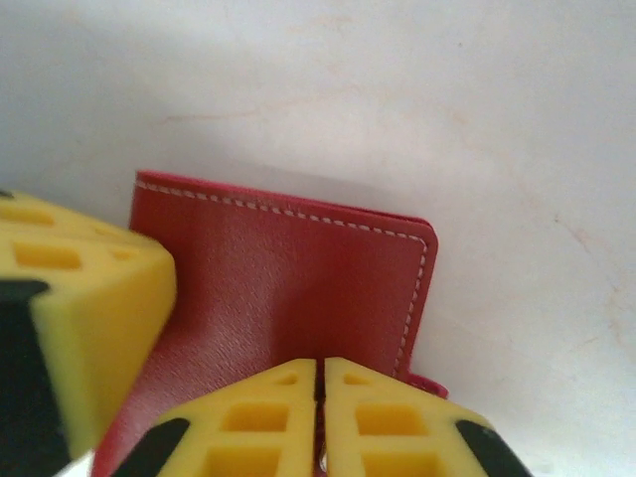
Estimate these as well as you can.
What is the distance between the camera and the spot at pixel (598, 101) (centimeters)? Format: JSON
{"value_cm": 9.9}

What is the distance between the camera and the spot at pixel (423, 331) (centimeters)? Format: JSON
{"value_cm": 10.5}

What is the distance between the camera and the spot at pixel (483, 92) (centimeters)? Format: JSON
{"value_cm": 10.0}

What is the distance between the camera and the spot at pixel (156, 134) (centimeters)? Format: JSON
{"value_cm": 10.4}

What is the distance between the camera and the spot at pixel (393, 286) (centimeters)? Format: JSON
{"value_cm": 9.5}

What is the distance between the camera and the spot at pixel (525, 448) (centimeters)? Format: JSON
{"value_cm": 10.6}

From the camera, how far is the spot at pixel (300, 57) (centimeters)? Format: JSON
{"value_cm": 10.2}

